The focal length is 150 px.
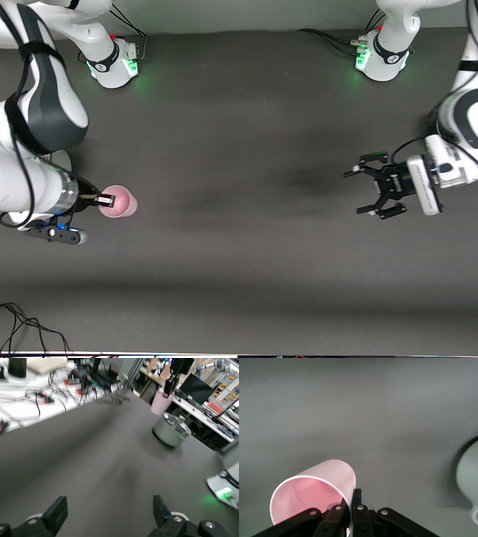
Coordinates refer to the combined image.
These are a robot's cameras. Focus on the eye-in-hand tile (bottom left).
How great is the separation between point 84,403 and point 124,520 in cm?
70.2

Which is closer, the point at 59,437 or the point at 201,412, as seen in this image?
the point at 59,437

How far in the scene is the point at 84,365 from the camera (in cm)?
117.2

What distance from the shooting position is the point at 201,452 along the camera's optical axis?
127.7 cm

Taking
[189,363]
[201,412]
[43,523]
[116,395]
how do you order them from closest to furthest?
[43,523], [189,363], [116,395], [201,412]

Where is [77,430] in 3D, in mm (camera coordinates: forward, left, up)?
(699, 199, 81)

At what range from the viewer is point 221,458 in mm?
1438

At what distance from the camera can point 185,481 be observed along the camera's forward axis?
2.760 ft

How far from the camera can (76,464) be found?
56.2 centimetres

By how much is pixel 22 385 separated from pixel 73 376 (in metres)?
0.38

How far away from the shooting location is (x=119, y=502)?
1.755ft

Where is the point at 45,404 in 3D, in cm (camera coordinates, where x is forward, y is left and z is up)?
(72.8, 36.5, 21.3)

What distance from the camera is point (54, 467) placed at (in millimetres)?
508

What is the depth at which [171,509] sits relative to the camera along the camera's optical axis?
0.63 m

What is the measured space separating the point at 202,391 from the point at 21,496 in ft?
9.79

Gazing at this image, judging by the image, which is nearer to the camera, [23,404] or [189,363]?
[189,363]

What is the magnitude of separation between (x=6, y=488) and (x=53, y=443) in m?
0.23

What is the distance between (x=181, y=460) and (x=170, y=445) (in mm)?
127

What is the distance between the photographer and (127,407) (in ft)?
3.86

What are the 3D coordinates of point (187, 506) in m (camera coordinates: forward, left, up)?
(0.698, -0.324, -0.283)

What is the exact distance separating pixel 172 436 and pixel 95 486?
66.4 centimetres

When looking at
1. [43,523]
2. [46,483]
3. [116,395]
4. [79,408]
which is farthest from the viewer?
[116,395]

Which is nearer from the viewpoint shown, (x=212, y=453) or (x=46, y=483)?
(x=46, y=483)
